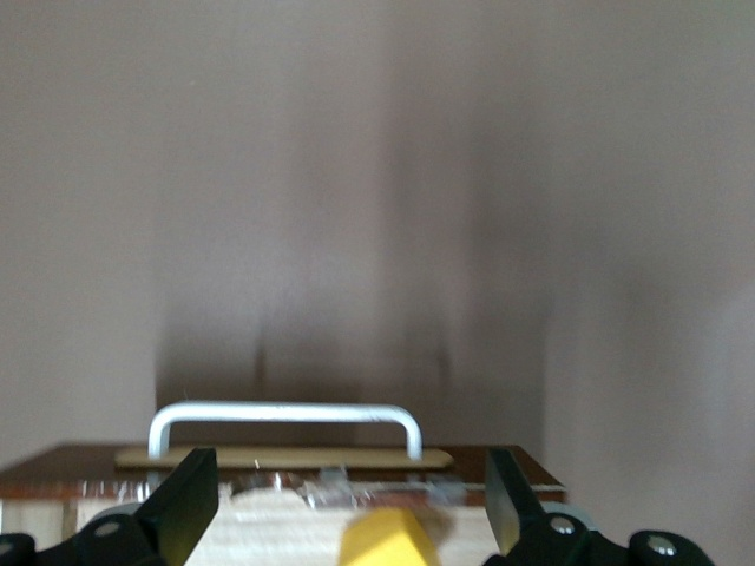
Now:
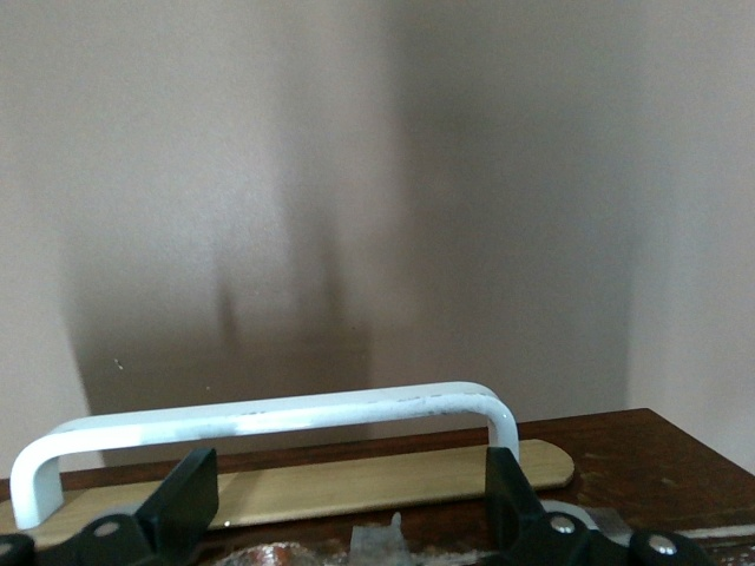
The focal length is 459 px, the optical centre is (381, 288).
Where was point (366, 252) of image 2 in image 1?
[361, 337]
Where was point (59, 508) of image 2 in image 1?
[168, 457]
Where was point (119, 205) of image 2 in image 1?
[208, 289]
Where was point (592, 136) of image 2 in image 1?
[517, 276]
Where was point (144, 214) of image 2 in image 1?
[223, 296]
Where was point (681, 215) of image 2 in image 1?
[579, 334]
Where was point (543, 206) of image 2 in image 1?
[483, 319]
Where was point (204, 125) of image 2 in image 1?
[269, 247]
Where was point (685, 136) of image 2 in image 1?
[581, 282]
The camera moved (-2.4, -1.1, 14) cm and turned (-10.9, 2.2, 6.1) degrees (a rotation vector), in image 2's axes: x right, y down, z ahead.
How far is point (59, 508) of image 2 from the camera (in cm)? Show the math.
In image 1: (168, 457)
Lens distortion: small
Corrected for the turn = (168, 457) rotated by (10.9, -2.2, -6.1) degrees = (173, 387)
Parallax in y = 387 - 508 = -121 px
Pixels from centre = 387 - 288 = 99 px
Depth = (focal length * move down - pixels from centre * move ahead) / parallax = (459 * (-1.1) - 99 * 14) / (-121) = (-504.9 - 1386) / (-121) = -1890.9 / (-121) = 15.6 cm
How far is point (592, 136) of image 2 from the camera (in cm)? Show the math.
In image 1: (517, 276)
Lens distortion: small
Corrected for the turn = (517, 276) rotated by (10.9, -2.2, -6.1) degrees = (495, 174)
Parallax in x = 495 - 592 = -97 px
Pixels from centre = 495 - 381 = 114 px
Depth = (focal length * move right - pixels from centre * move ahead) / parallax = (459 * (-2.4) - 114 * 14) / (-97) = (-1101.6 - 1596) / (-97) = -2697.6 / (-97) = 27.8 cm
